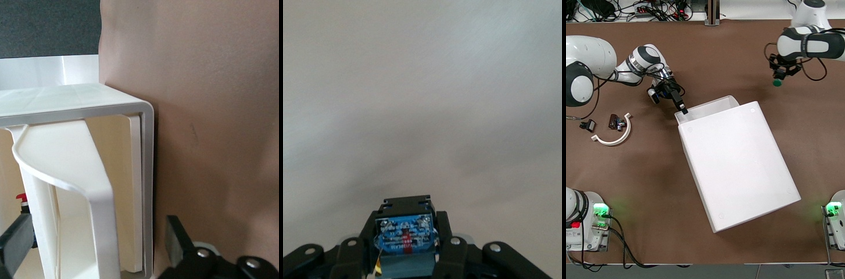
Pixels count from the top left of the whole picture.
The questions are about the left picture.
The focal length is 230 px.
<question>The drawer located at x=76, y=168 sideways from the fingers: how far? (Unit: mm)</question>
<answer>13 millimetres to the left</answer>
